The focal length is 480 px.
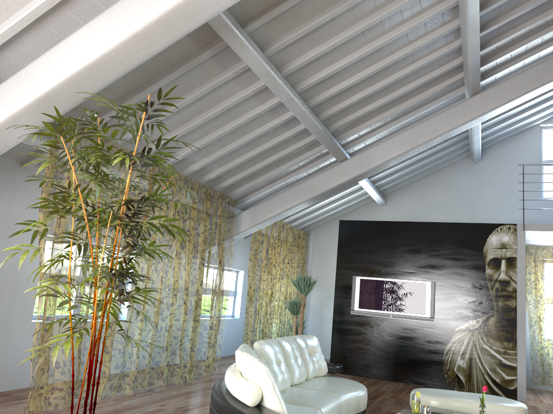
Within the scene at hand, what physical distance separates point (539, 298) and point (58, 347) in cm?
1331

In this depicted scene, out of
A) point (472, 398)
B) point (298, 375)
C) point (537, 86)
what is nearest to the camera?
point (298, 375)

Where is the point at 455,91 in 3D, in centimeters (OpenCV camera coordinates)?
(253, -163, 677)

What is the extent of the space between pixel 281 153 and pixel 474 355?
4.24 meters

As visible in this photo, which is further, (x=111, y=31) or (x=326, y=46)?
(x=326, y=46)

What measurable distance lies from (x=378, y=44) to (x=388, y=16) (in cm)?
40

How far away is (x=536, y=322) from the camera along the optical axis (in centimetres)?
1270

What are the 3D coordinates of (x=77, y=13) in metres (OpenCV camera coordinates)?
(-1.47, -1.43, 3.53)

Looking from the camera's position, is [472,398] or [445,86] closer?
[472,398]

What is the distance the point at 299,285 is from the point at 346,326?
1452 millimetres

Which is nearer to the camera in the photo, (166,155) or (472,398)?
(166,155)

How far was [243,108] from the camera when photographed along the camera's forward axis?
539 centimetres

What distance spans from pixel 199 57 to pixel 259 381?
2.85m

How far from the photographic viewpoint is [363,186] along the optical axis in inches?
330

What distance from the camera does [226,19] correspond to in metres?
3.72

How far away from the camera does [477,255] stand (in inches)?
297

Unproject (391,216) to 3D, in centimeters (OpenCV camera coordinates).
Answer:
(237, 19, 986)

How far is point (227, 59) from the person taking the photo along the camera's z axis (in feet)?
14.9

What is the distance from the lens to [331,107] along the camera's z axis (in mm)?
6039

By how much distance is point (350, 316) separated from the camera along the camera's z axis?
26.6 feet

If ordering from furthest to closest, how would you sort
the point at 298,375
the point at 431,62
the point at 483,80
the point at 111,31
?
the point at 483,80 → the point at 431,62 → the point at 298,375 → the point at 111,31

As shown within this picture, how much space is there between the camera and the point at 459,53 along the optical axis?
5.88 metres

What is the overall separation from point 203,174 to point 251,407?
4.13m
